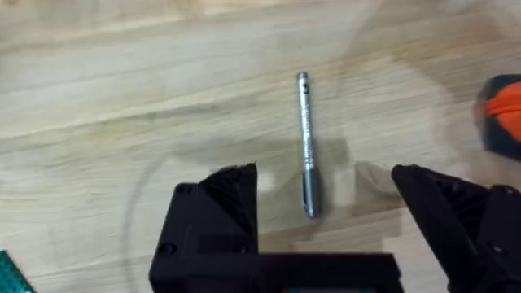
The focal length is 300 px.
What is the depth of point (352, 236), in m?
0.28
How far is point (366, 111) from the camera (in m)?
0.30
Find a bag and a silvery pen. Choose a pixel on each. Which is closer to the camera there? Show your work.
Bag: pixel (506, 115), depth ≈ 25.6 cm
Silvery pen: pixel (307, 146), depth ≈ 28.7 cm
Comparison: 25.6 < 28.7
Closer: bag
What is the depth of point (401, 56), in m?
0.30
